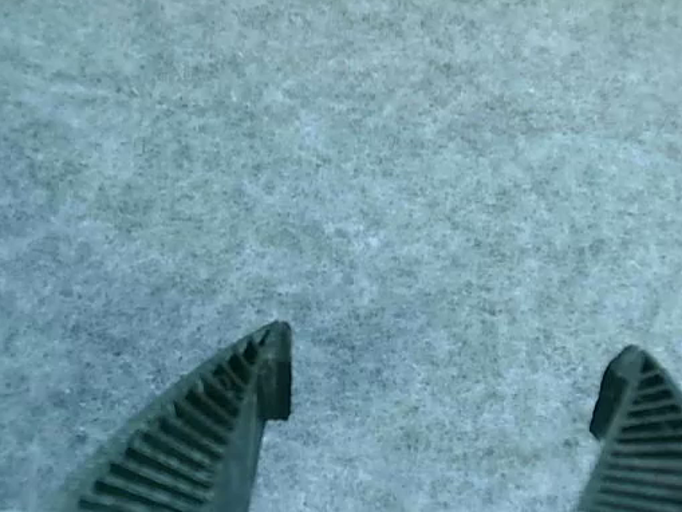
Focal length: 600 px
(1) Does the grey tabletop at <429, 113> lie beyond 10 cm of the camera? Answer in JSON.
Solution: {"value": true}
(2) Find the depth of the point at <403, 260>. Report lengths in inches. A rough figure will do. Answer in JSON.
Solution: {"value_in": 7}
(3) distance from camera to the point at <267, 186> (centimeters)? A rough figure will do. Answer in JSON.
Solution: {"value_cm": 18}
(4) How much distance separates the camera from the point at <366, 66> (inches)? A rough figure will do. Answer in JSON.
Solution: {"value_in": 8}
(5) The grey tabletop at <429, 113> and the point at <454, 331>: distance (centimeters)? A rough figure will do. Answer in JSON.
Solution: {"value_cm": 7}
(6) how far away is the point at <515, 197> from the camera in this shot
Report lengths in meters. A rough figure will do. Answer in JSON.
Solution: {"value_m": 0.18}
